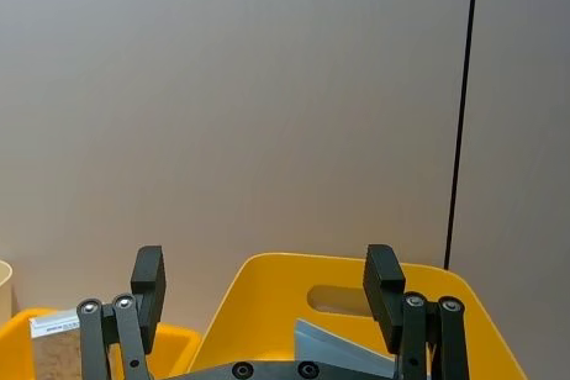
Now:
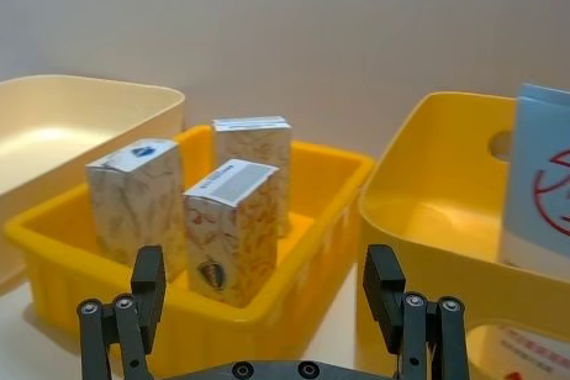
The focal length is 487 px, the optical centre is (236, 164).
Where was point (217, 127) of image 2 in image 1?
[33, 332]
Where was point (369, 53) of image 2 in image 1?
[193, 220]
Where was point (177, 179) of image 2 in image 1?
out of view
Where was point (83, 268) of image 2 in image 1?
out of view
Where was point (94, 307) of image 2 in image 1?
on the gripper
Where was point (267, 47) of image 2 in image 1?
[96, 217]
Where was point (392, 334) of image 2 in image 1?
on the gripper
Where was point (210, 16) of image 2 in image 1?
[37, 188]
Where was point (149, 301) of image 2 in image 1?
on the gripper
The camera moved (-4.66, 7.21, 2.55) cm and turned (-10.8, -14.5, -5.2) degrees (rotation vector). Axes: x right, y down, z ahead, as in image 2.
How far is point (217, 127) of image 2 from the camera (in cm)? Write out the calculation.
In image 1: (33, 332)
Lens distortion: small
Without the rotation = (33, 332) rotated by (10.8, 14.5, 5.2) degrees = (163, 215)
Parallax in y = 215 - 127 = 88 px
Pixels from centre = 215 - 164 = 51 px
Depth = (focal length × move down - pixels from centre × move ahead) / parallax = (487 × 7.21 - 51 × 2.55) / 88 = (3511.27 - 130.05) / 88 = 3381.22 / 88 = 38.4 cm
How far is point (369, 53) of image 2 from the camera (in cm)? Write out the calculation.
In image 1: (193, 220)
Lens distortion: small
Without the rotation = (193, 220) rotated by (10.8, 14.5, 5.2) degrees = (316, 129)
Parallax in y = 129 - 53 = 76 px
Pixels from centre = 129 - 164 = -35 px
Depth = (focal length × move down - pixels from centre × move ahead) / parallax = (487 × 7.21 - (-35) × 2.55) / 76 = (3511.27 - (-89.25)) / 76 = 3600.52 / 76 = 47.4 cm
